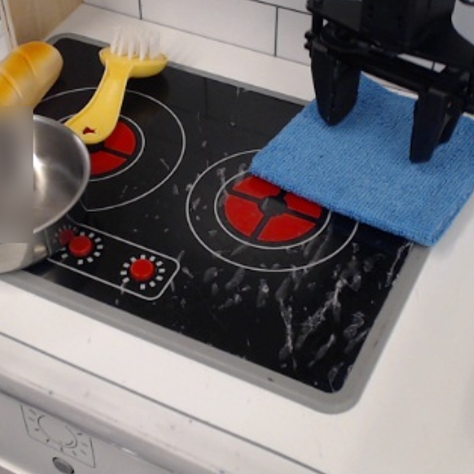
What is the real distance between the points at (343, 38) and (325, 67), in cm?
1.8
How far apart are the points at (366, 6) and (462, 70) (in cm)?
5.6
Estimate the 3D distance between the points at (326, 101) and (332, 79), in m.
0.02
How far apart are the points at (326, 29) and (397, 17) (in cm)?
5.2
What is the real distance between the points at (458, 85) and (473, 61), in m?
0.02
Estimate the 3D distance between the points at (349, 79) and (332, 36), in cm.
3.2
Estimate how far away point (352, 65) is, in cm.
48.5
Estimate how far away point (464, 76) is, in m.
0.45
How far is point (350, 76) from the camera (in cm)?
50.3
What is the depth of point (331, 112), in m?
0.50
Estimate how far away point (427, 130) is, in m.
0.46
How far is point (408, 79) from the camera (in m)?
0.46
